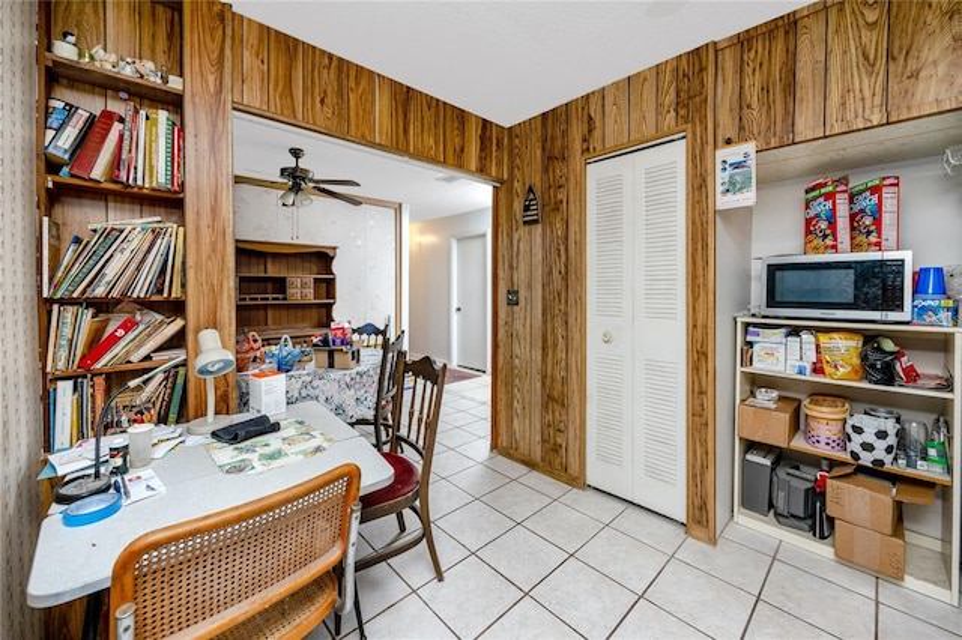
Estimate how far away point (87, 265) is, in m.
1.461
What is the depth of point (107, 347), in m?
1.523
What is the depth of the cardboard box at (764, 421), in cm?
209.2
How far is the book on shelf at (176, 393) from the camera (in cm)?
168.3
